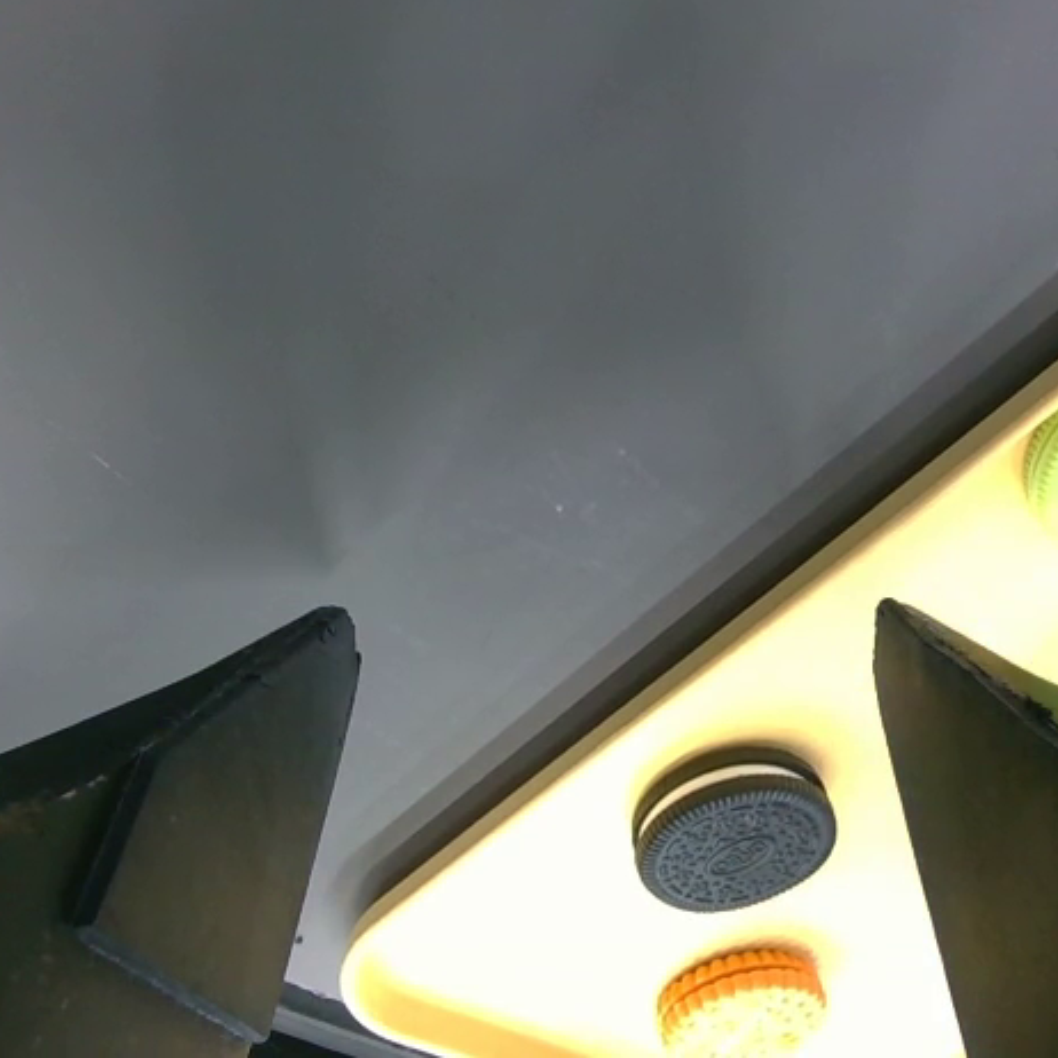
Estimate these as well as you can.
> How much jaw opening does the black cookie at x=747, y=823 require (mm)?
43
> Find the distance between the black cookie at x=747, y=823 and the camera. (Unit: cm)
19.5
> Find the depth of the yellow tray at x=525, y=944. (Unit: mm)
226
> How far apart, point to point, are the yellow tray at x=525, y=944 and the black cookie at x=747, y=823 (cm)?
7.3
